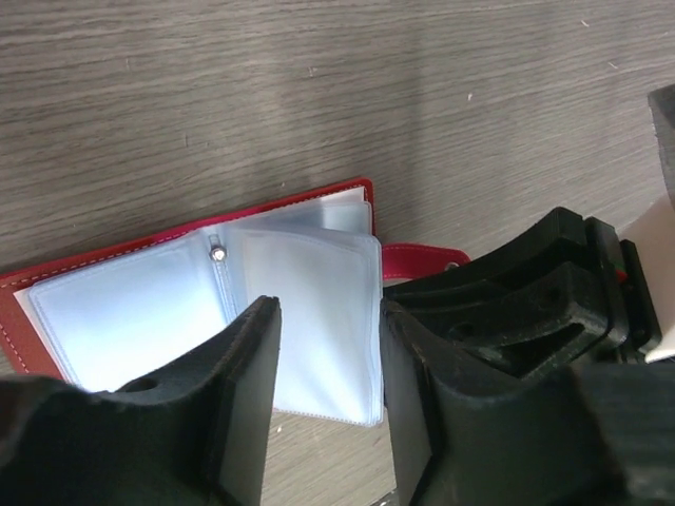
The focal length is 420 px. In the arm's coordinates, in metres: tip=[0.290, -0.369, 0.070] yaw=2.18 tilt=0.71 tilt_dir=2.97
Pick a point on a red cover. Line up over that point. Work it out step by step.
Red cover: at (404, 260)
Where the gripper would land: (304, 285)
Error right in the image ≈ 0.074 m
Error up in the image ≈ -0.015 m (measured in the arm's xy plane; from this camera angle, the point appears above the landing spot)
Image right, in the arm's axes = (cos(yaw), sin(yaw)) = (cos(2.18), sin(2.18)) = (-0.572, 0.820)
Image up, in the arm's axes = (-sin(yaw), cos(yaw)) = (-0.820, -0.572)
Move = error right × image right + error up × image up = 0.074 × (-0.572, 0.820) + (-0.015) × (-0.820, -0.572) = (-0.030, 0.069) m
Goal = tip + move = (0.290, -0.369) + (-0.030, 0.069) = (0.260, -0.300) m
Length of the move = √((-0.030)² + 0.069²) = 0.075 m
Already lined up (within 0.02 m)? 0.075 ≥ 0.02, so no
